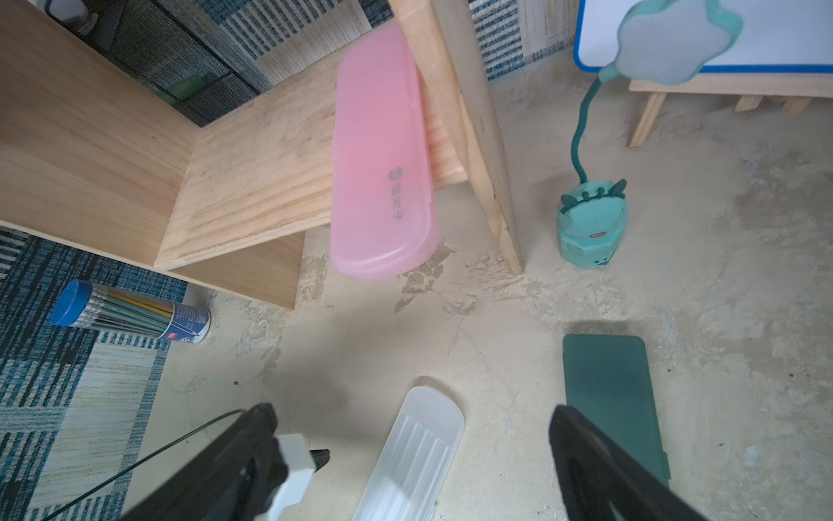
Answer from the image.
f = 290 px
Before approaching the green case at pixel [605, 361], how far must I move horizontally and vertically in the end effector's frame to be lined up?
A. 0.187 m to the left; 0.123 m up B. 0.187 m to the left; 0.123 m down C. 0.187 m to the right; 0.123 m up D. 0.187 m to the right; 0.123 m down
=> D
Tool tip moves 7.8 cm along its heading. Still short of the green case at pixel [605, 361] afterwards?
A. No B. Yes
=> B
